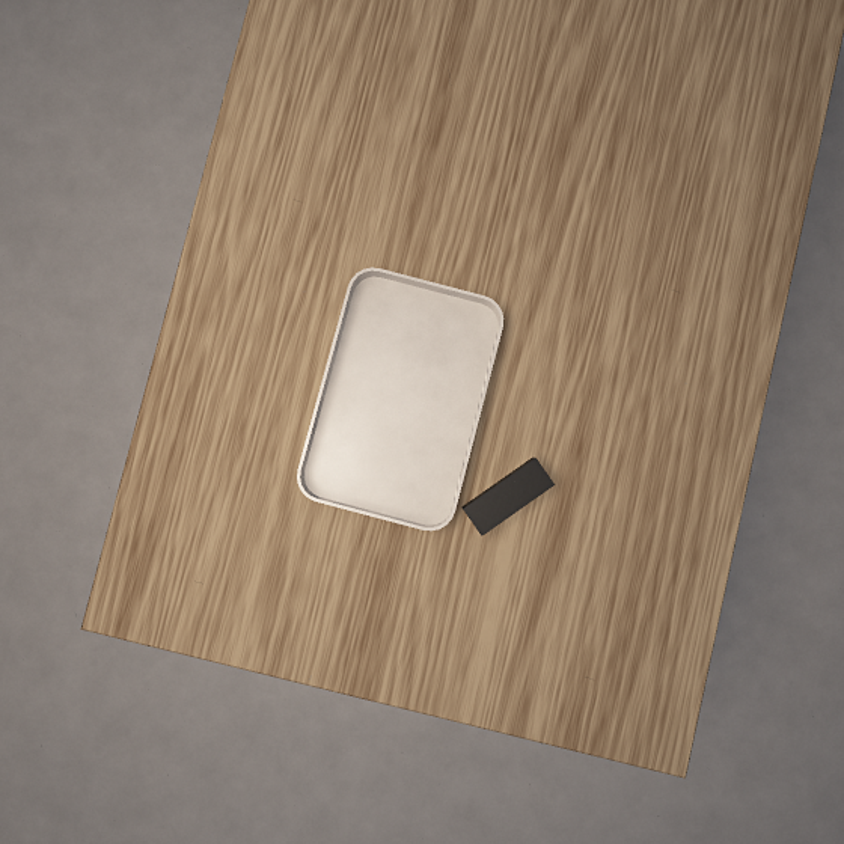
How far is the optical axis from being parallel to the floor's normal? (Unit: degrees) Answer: 3
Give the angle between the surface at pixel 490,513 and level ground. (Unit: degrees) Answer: 0
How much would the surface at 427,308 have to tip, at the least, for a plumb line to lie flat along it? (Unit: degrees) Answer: 90
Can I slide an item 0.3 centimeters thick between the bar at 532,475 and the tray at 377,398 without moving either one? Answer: yep
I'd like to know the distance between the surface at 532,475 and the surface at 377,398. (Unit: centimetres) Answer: 15.2
